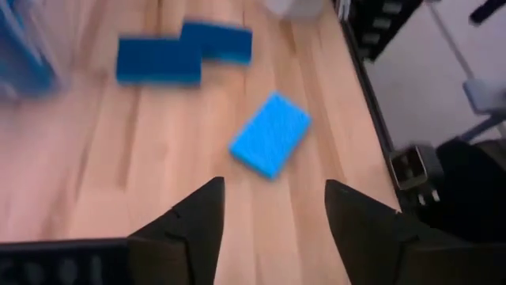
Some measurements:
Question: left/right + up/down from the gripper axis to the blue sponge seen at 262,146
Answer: Left 0.2 centimeters / down 4.7 centimeters

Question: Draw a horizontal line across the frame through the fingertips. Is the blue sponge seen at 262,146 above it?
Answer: Yes

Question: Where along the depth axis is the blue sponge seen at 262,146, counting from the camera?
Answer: ~29.6 centimeters

